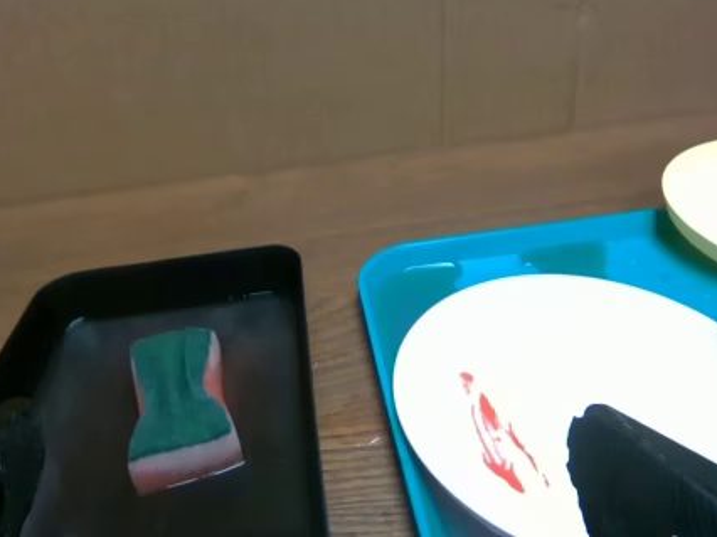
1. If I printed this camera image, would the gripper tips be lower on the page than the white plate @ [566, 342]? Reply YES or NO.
YES.
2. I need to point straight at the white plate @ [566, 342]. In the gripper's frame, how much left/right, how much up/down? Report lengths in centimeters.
right by 15.4 / down by 12.8
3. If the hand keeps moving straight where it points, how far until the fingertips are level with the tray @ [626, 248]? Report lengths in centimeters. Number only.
28.8
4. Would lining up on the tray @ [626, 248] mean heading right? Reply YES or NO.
YES.
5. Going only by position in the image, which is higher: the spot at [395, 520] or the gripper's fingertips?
The gripper's fingertips.
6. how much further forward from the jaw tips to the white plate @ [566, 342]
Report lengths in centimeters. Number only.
19.3
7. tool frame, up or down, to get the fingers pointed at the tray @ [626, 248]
down
